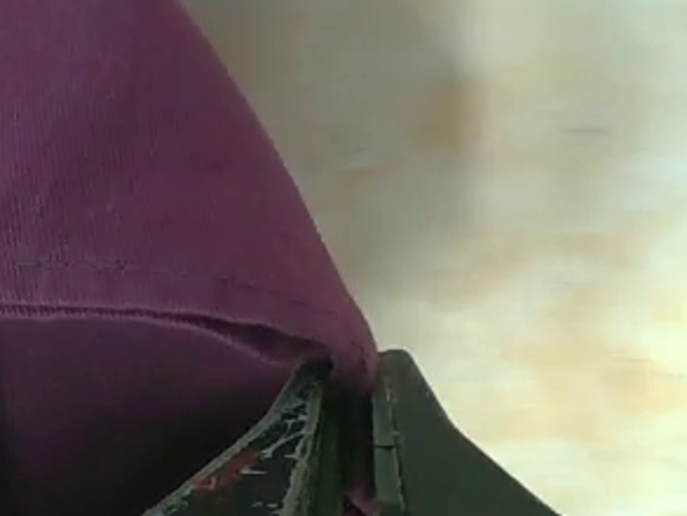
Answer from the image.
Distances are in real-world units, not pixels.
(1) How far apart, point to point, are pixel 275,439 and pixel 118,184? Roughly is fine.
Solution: Around 4 centimetres.
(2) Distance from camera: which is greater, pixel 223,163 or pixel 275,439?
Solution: pixel 223,163
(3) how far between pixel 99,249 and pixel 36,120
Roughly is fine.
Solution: I'd say 2 centimetres.
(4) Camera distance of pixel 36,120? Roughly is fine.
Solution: Depth: 12 centimetres.
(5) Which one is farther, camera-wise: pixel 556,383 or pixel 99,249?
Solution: Probably pixel 556,383.
